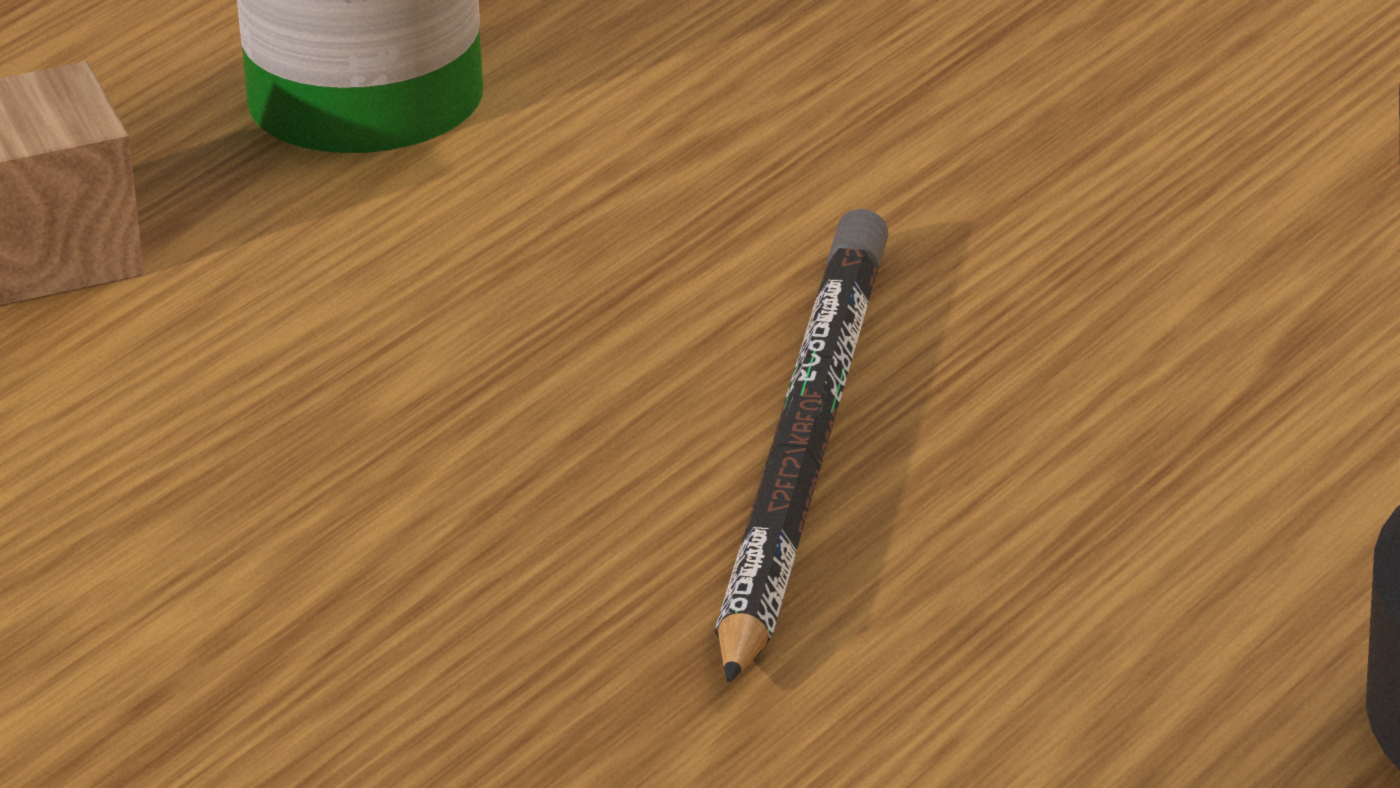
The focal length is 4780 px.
Is the camera more than 110 cm away from the pencil at (800, 441)? Write 1 for yes and 0 for no.
0

Could you estimate how far the spot at (52, 213) is from the camera? I need it in cm. Just the number.
89.9

how far away is the spot at (241, 423) from the camera in this shot
I need it in cm. Just the number.
86.8

Tell me which of the spot at (291, 75) and the spot at (839, 695) sits nearer to the lens.
spot at (839, 695)

Compute the depth of the spot at (886, 604) in camera coordinates. I need it in cm. Just the number.
81.5

What's the z-distance of the spot at (448, 578) from the camera? I need it in cm. Just the number.
82.5

Compute the depth of the spot at (1381, 570) in camera coordinates. I need it in cm. Just the number.
76.3

How far would I have to move to get from the pencil at (800, 441) to the spot at (52, 213) in a straight line? I need it in cm. Just the number.
15.7

